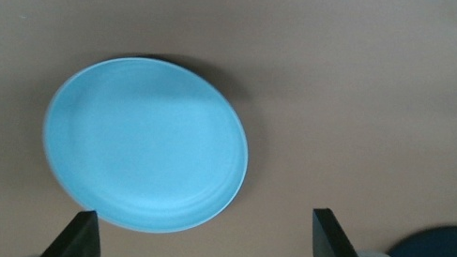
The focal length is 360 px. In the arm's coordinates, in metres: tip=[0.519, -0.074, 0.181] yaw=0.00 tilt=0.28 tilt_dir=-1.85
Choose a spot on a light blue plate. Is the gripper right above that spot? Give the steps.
Light blue plate: at (146, 146)
Spot straight below the gripper: (233, 68)
Error right in the picture ~ -0.092 m
Error up in the picture ~ -0.088 m
Picture right, in the arm's axes = (cos(yaw), sin(yaw)) = (cos(0.00), sin(0.00)) = (1.000, 0.000)
Picture up, in the arm's axes = (-sin(yaw), cos(yaw)) = (0.000, 1.000)
Move = error right * picture right + error up * picture up = -0.092 * (1.000, 0.000) + (-0.088) * (0.000, 1.000) = (-0.092, -0.088) m
New position = tip + move = (0.519, -0.074) + (-0.092, -0.088) = (0.427, -0.162) m
Distance to move = sqrt((-0.092)**2 + (-0.088)**2) = 0.127 m
Lined up (within 0.02 m)? 0.127 >= 0.02, so no
